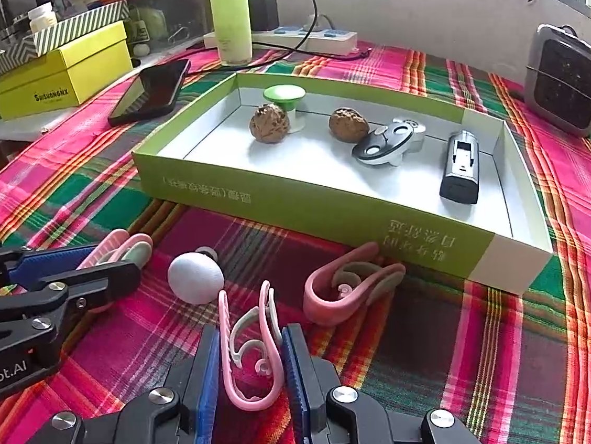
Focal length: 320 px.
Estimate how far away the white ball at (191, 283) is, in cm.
15.1
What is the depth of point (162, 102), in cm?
30.2
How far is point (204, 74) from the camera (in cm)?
37.2
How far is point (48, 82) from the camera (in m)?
0.366
